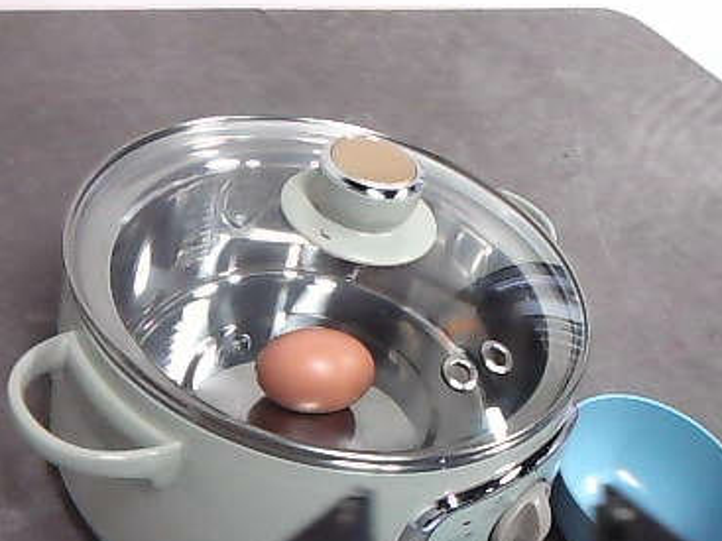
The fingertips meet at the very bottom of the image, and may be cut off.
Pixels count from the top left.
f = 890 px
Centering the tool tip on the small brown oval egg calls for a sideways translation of 3.4 inches to the left.
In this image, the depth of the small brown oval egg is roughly 18.1 inches.
